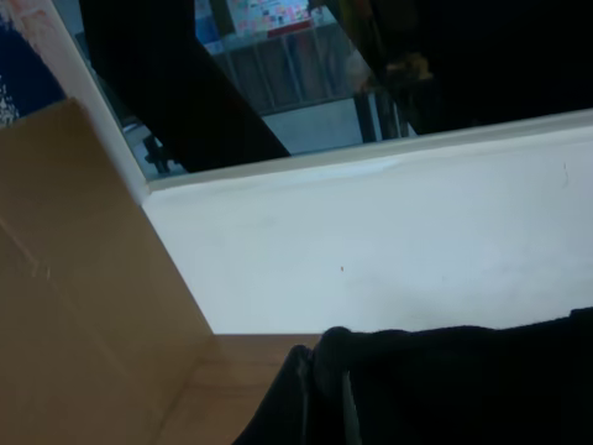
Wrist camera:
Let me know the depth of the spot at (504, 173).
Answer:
approx. 55.3 centimeters
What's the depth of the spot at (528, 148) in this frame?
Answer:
approx. 52.6 centimeters
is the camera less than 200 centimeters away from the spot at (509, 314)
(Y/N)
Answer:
Y
